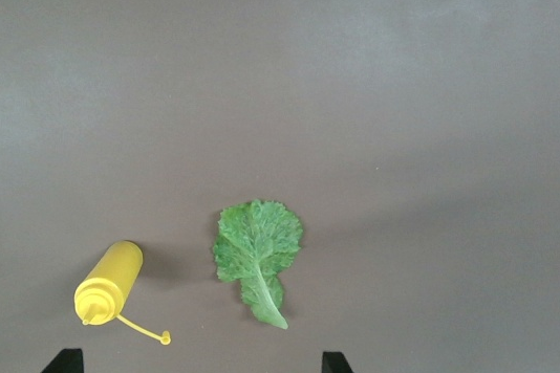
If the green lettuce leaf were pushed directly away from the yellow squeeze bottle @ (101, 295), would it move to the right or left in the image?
right
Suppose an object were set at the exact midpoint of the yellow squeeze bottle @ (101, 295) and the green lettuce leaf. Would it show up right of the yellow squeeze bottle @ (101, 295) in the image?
yes
